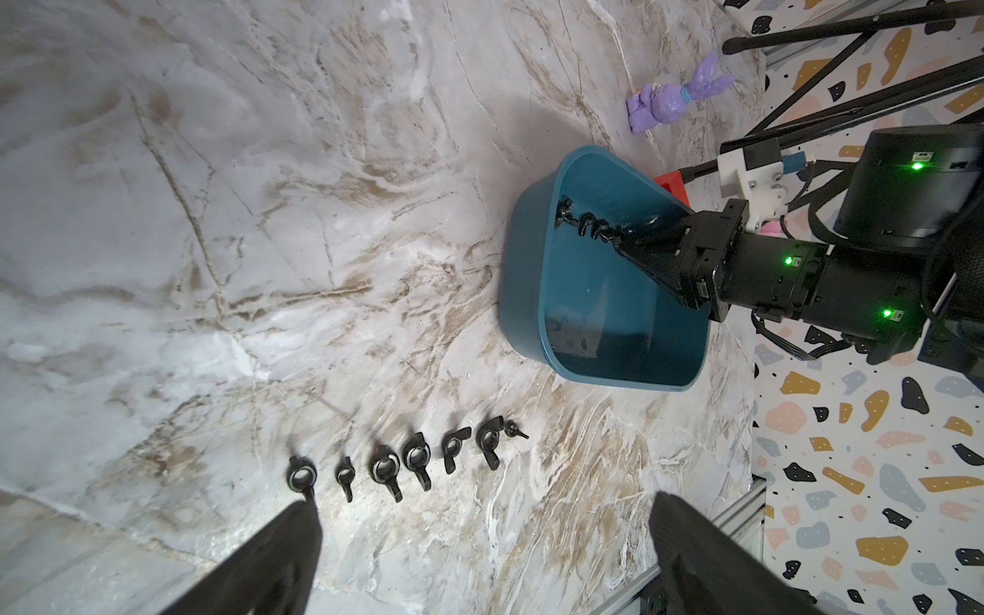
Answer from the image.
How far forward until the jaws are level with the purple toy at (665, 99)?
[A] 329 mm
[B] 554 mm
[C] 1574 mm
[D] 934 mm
[A]
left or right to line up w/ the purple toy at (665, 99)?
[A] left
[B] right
[B]
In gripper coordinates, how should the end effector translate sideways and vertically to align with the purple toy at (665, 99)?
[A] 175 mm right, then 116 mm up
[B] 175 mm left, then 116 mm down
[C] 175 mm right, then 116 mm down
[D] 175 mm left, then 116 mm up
[A]
